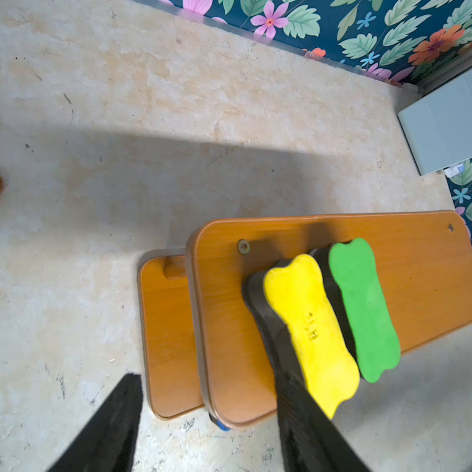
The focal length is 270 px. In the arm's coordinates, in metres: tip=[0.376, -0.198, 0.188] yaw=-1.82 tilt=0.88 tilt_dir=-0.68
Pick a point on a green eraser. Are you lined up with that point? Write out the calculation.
Green eraser: at (350, 258)
Where the gripper would land if it went straight down: (128, 348)
Error right in the picture ≈ 0.093 m
Error up in the picture ≈ 0.053 m
Picture right, in the arm's axes = (cos(yaw), sin(yaw)) = (cos(-1.82), sin(-1.82)) = (-0.247, -0.969)
Picture up, in the arm's axes = (-sin(yaw), cos(yaw)) = (0.969, -0.247)
Move = error right × picture right + error up × picture up = 0.093 × (-0.247, -0.969) + 0.053 × (0.969, -0.247) = (0.028, -0.103) m
Target = tip + move = (0.376, -0.198) + (0.028, -0.103) = (0.404, -0.301) m
Distance to move = √(0.028² + (-0.103)²) = 0.107 m
Lined up (within 0.02 m)? 0.107 ≥ 0.02, so no
